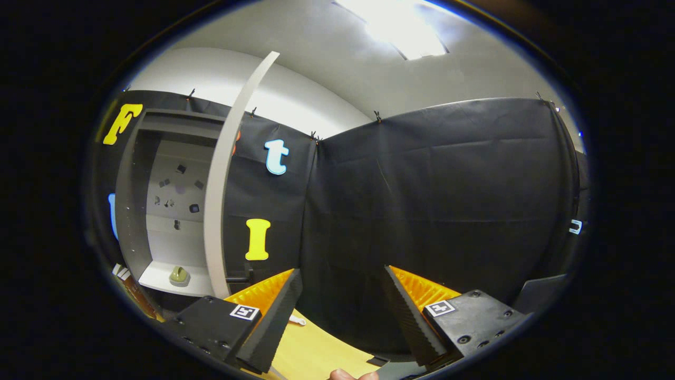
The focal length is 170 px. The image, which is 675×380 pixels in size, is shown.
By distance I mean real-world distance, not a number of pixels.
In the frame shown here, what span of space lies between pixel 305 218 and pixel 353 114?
5.043ft

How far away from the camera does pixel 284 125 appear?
124.8 centimetres

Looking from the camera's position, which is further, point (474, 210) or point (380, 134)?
point (380, 134)

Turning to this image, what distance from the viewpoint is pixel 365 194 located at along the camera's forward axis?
961 mm

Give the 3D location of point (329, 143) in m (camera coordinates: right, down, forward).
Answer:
(-0.093, -0.478, 1.300)

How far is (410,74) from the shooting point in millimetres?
1215

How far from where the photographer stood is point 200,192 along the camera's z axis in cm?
55.9

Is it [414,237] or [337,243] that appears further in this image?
[337,243]

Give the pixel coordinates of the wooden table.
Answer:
(310,348)

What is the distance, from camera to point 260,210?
1.11m

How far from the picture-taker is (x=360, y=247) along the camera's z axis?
3.033ft

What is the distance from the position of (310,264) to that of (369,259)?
1.895 ft

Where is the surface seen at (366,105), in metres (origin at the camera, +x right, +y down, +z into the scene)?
(0.327, -1.333, 1.911)

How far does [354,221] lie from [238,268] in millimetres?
866

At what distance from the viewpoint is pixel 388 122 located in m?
0.88

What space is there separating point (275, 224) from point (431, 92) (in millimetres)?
2140

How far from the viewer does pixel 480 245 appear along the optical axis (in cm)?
48.5

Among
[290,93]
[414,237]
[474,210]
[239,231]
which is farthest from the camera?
[290,93]
